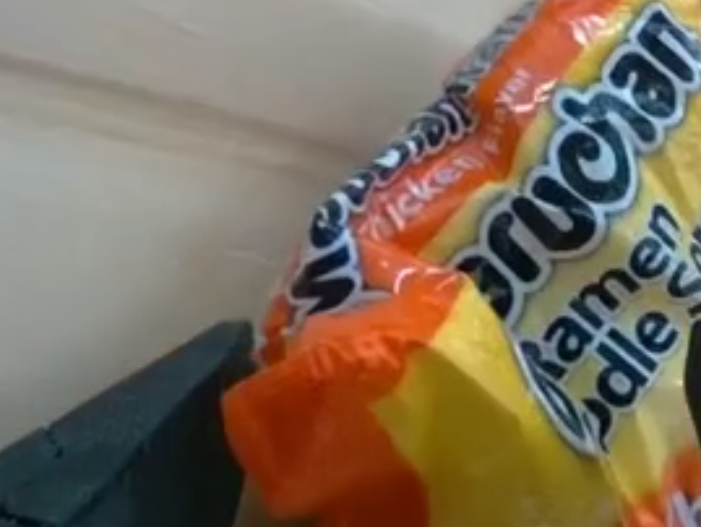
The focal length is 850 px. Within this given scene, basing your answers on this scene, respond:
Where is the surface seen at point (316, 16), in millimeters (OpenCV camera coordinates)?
(-6, -45, 152)

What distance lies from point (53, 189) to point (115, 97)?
0.058 ft

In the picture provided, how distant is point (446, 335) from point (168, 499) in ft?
0.103

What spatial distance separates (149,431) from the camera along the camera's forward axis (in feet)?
0.249

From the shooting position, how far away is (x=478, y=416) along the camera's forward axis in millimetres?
90

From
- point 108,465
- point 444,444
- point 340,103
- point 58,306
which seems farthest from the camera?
point 340,103

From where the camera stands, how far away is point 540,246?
10.8cm

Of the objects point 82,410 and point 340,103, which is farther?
point 340,103

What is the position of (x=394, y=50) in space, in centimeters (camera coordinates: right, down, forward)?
(0.9, -4.1, 16.2)

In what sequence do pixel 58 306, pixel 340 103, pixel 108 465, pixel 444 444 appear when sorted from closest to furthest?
pixel 108 465 < pixel 444 444 < pixel 58 306 < pixel 340 103

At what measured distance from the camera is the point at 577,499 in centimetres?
9.7

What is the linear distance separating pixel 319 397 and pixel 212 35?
0.073 meters

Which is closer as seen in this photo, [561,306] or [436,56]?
[561,306]

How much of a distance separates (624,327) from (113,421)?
6.7 centimetres

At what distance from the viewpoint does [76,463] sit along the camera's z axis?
7.1 centimetres

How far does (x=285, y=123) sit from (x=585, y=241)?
56 millimetres

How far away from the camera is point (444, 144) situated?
0.114 m

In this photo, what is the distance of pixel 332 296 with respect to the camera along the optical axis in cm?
9.6

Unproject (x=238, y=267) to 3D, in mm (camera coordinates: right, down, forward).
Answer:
(-17, 0, 129)

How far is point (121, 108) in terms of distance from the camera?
0.405 ft

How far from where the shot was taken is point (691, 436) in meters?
0.114

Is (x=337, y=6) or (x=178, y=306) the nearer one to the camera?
(x=178, y=306)

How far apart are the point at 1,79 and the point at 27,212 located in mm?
19
